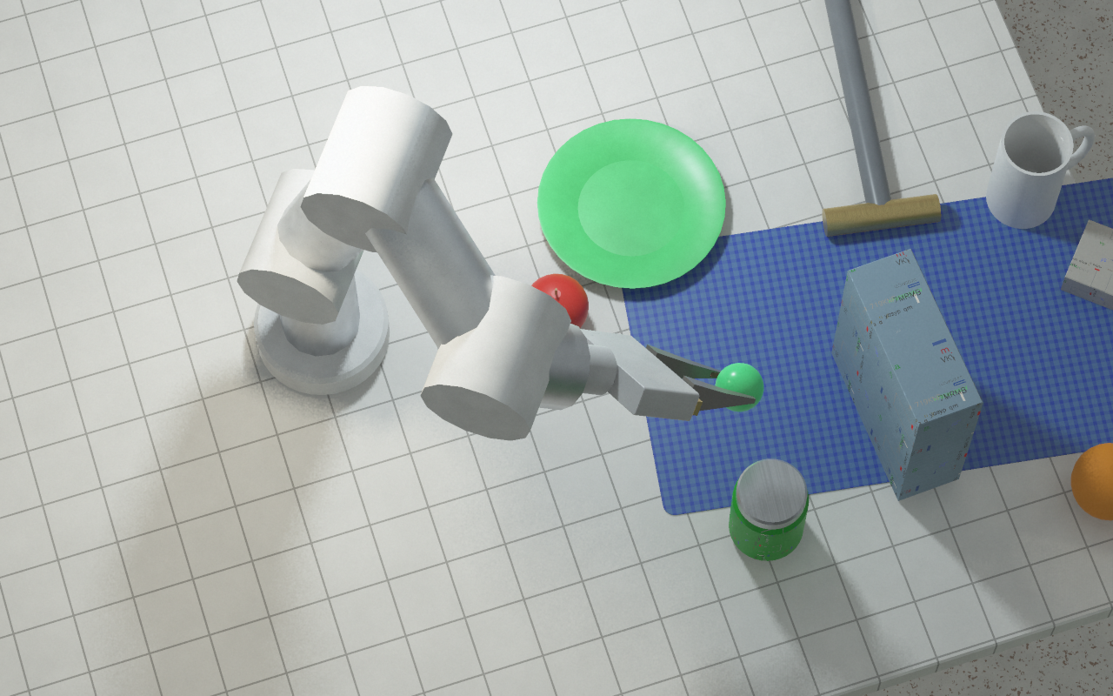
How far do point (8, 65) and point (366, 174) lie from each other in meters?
0.679

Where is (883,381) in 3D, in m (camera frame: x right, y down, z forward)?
(0.292, 0.030, 2.846)

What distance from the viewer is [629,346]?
2.749 metres

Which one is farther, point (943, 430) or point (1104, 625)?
point (1104, 625)

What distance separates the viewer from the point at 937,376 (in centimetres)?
279.3

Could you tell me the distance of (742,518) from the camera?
285.7cm

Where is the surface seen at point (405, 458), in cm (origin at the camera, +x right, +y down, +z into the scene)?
(-14.0, 10.2, 296.5)

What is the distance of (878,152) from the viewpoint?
10.050ft

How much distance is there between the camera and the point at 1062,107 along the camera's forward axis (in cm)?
379.3

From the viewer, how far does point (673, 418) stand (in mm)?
2689

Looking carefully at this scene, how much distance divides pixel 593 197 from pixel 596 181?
17 mm

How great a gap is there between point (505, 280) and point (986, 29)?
0.750 metres

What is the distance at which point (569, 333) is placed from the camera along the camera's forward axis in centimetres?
265.3

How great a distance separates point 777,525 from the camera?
9.319ft

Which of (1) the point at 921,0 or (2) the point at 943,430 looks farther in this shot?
(1) the point at 921,0

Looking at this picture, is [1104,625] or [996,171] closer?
[996,171]

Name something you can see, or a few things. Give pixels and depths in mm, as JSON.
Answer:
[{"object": "hammer", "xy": [867, 145], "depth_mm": 3063}, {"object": "jar", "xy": [769, 510], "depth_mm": 2841}]

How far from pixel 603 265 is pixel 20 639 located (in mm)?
646
